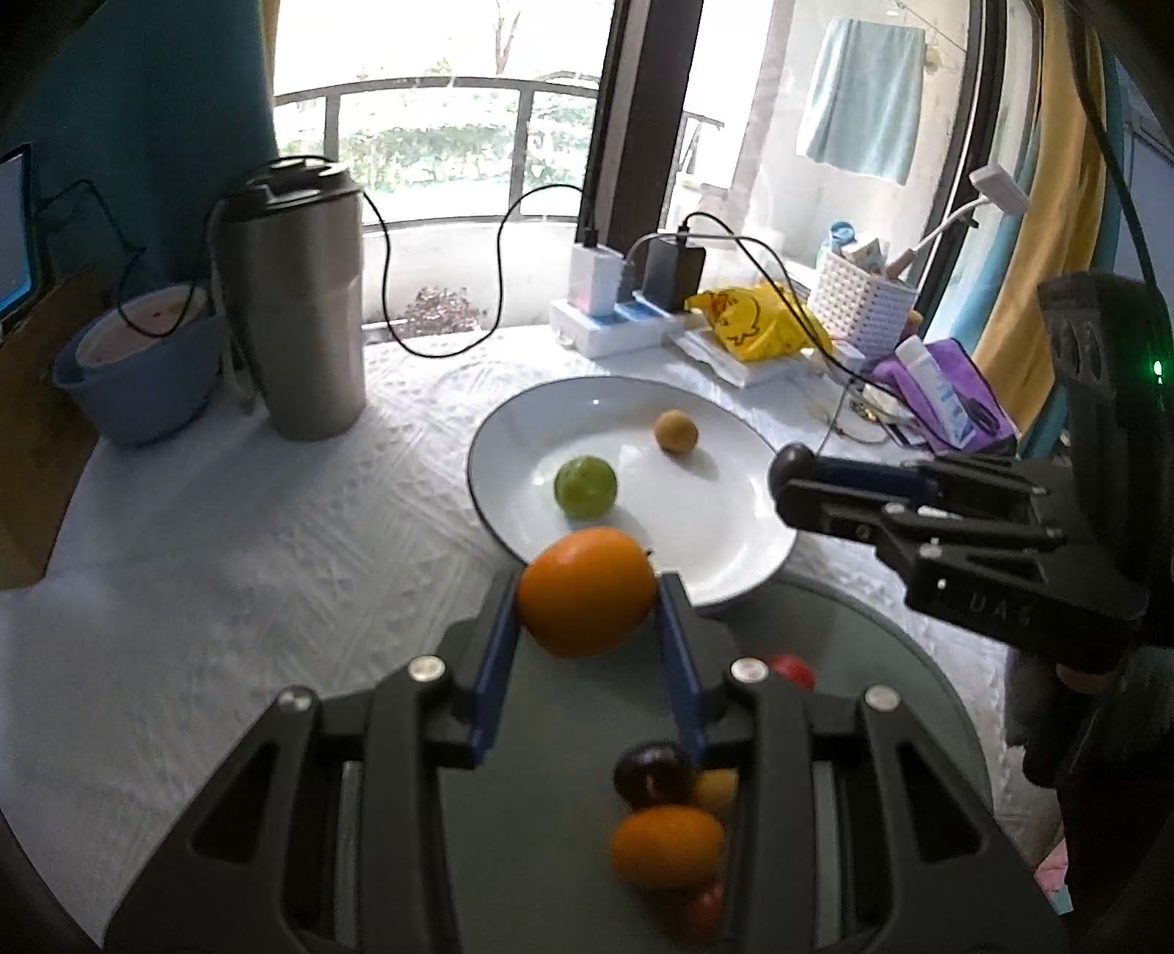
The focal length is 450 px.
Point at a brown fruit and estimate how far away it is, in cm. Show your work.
Location: (674, 432)
Opposite edges: (659, 416), (692, 449)
Apparent span = √((692 - 659)² + (449 - 416)²) = 47 px
Physical span ≈ 2.9 cm
Depth = focal length × physical span / apparent span = 450 × 2.9 / 47 = 27.8 cm
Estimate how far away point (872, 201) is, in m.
1.162
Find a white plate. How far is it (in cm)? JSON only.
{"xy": [703, 511], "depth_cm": 24.6}
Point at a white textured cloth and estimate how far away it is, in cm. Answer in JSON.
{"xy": [226, 564], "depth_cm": 17.4}
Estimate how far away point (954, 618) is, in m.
0.082
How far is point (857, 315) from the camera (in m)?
0.392
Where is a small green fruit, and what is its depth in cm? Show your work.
Location: (585, 481)
Opposite edges: (554, 487), (617, 487)
Apparent span = 617 - 554 = 63 px
Physical span ≈ 3.1 cm
Depth = focal length × physical span / apparent span = 450 × 3.1 / 63 = 22.1 cm
